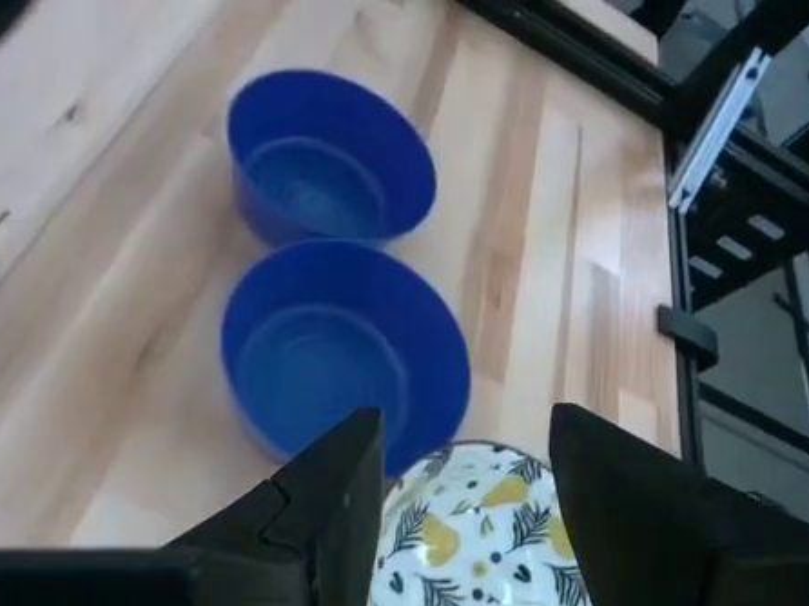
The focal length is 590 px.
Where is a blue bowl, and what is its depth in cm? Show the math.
Pixel: (329, 151)
Endpoints: (233, 160), (427, 151)
Apparent span = sqrt((427 - 233)**2 + (160 - 151)**2) = 194 px
True span ~ 11.4 cm
Depth = focal length * true span / apparent span = 590 * 11.4 / 194 = 34.7 cm
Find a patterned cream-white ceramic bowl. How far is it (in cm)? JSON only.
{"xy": [477, 583], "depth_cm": 28.2}
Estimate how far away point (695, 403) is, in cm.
43.6
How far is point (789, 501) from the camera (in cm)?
184.1
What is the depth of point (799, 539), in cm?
6.0
